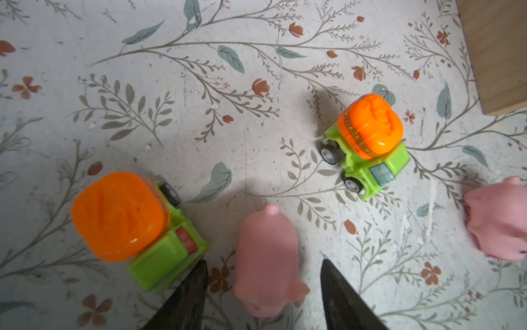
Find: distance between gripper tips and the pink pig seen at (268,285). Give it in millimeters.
16mm

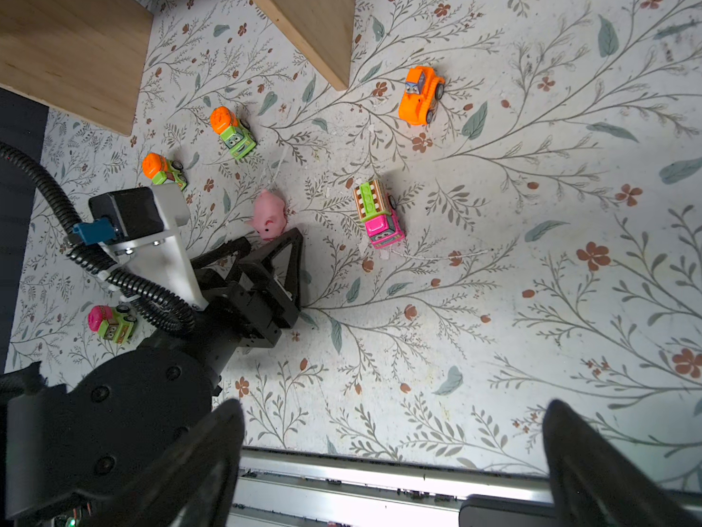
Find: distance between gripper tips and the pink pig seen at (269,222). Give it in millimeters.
272mm

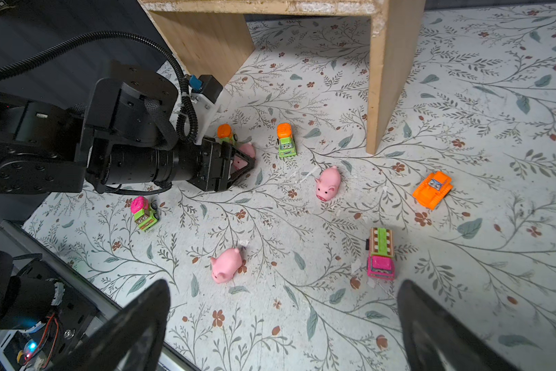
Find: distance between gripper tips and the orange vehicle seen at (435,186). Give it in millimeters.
269mm

